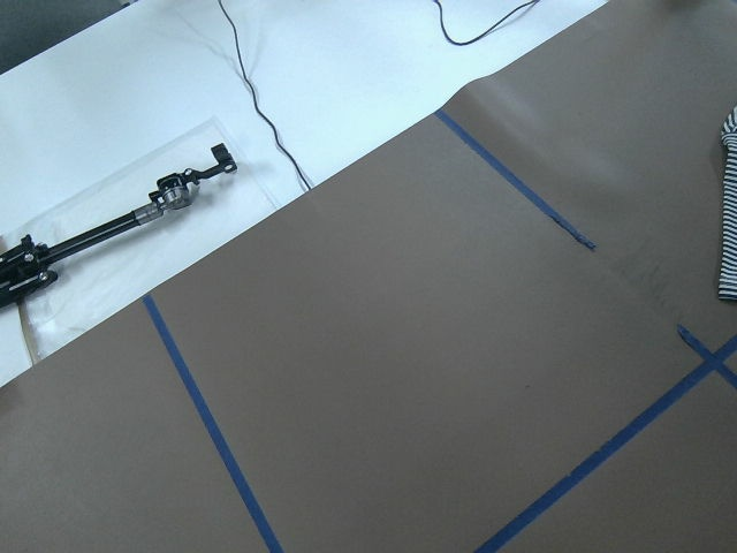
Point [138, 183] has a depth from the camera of 0.806 m.
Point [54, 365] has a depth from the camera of 0.564 m.
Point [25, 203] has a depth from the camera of 0.817 m.
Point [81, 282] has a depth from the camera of 0.735 m.
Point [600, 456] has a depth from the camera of 0.451 m.
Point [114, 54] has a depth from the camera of 0.957 m.
